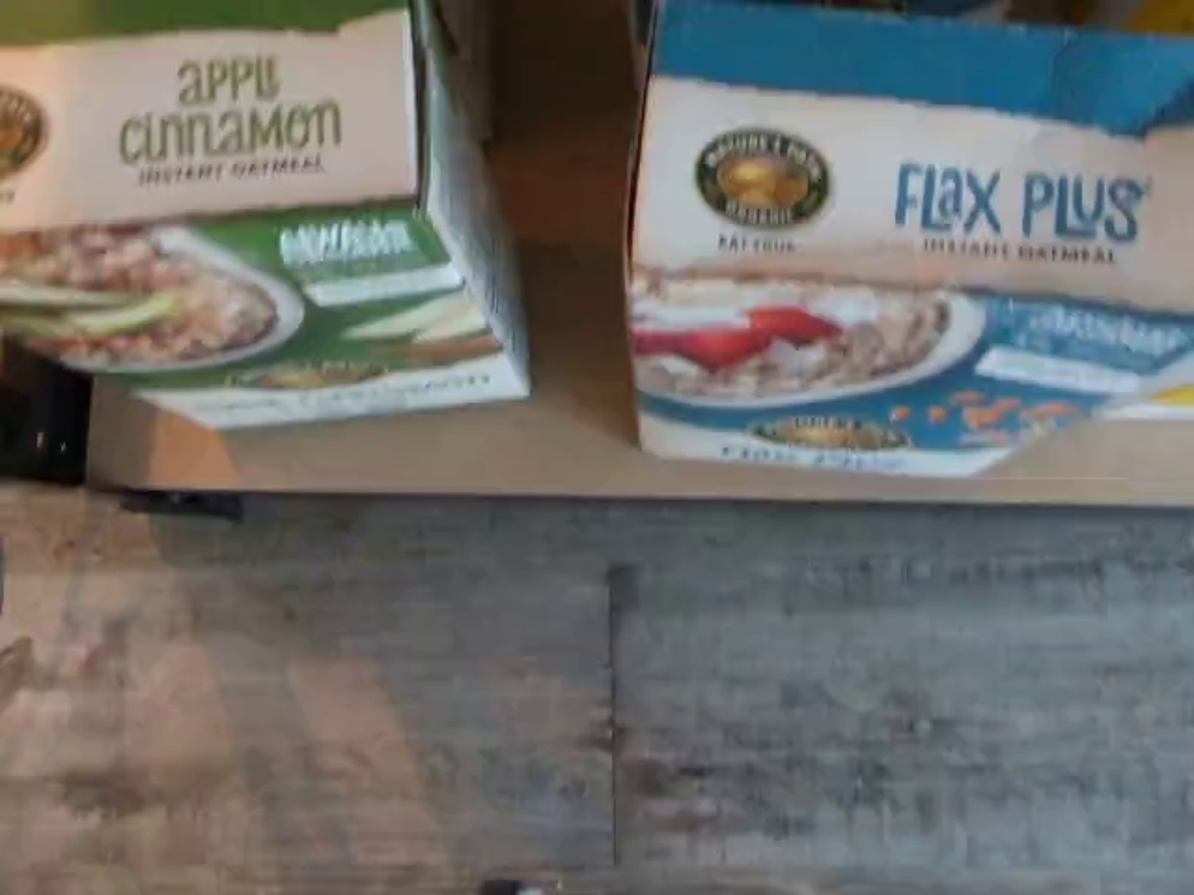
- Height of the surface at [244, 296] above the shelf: 17 cm
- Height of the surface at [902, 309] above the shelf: 19 cm
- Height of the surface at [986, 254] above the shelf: 20 cm
